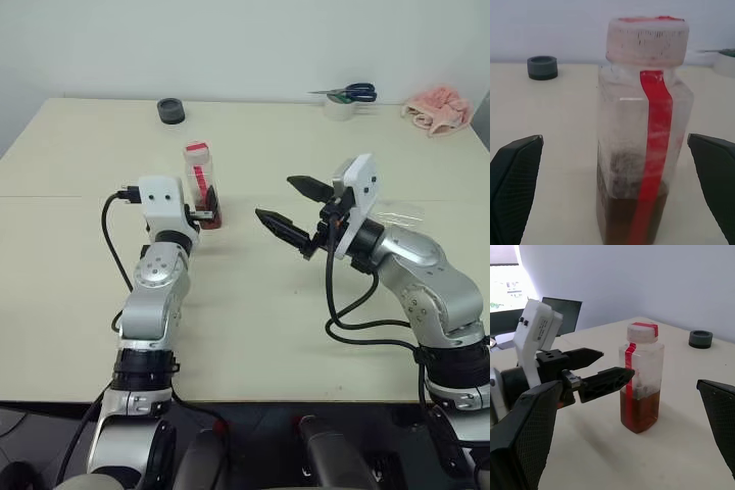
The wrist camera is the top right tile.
Along the camera's viewing axis, the red label strip at column 654, row 155 is 11.9 cm out.
The estimated distance from the red label strip at column 654, row 155 to point column 581, row 214 is 10.8 cm.
The distance between the lens and the drink at column 631, row 220 is 14.6 cm.
